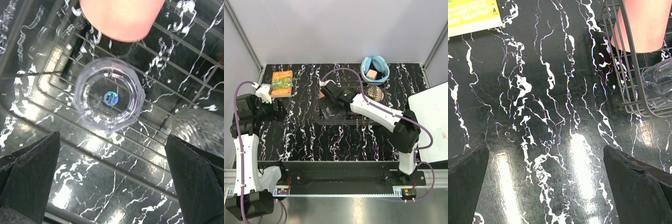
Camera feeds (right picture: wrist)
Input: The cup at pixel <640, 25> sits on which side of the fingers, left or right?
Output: right
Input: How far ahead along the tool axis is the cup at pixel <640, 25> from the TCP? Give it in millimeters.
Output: 231 mm
